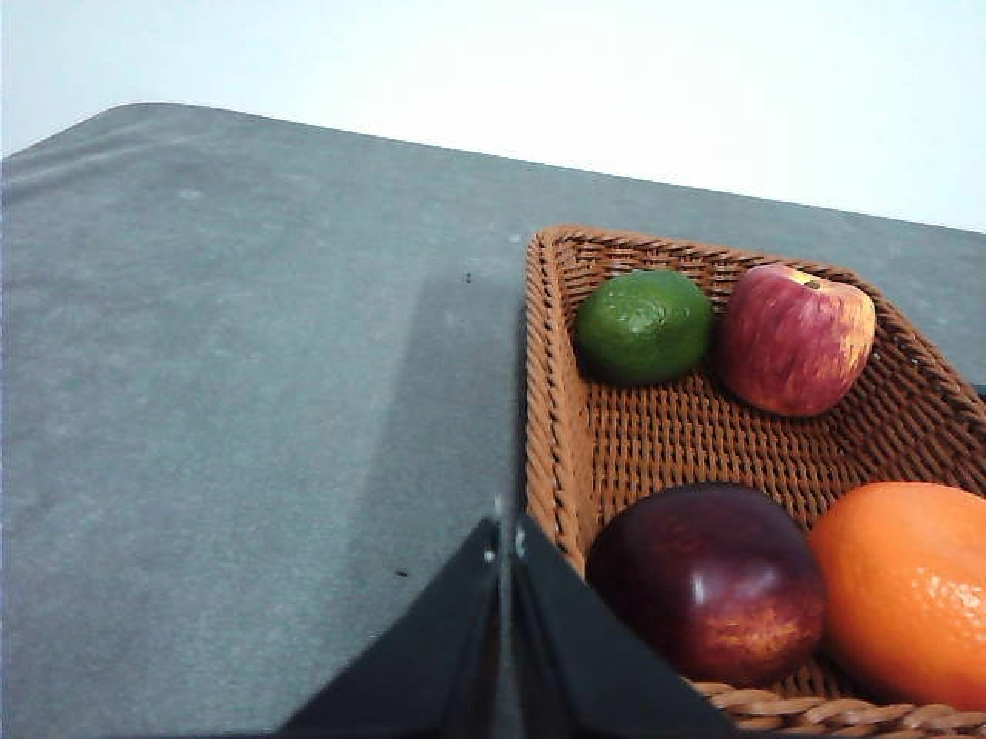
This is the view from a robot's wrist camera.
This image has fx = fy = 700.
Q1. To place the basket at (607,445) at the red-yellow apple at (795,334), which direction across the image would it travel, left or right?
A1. right

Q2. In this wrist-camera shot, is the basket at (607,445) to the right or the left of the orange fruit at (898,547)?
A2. left

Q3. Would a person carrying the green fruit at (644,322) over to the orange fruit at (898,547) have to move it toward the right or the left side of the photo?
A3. right

